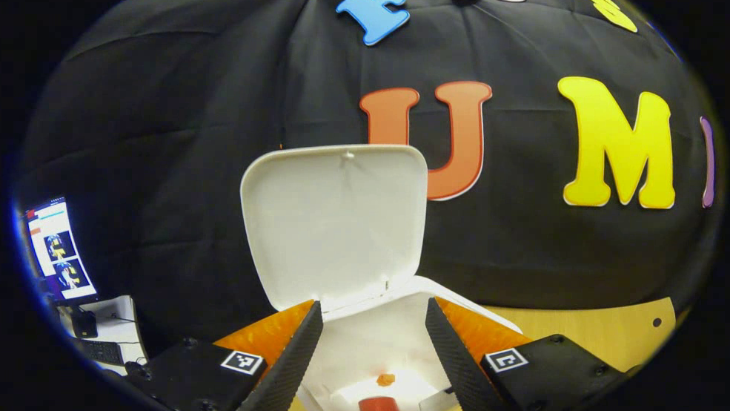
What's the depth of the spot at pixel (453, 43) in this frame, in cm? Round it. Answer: That's 40 cm.
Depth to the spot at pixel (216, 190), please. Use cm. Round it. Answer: It's roughly 58 cm from the lens.
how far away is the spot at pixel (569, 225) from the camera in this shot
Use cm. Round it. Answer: Roughly 35 cm.
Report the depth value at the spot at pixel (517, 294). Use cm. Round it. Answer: About 45 cm from the camera.
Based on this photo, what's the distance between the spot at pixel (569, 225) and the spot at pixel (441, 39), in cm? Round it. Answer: They're about 56 cm apart.
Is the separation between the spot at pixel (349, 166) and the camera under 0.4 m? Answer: Yep.
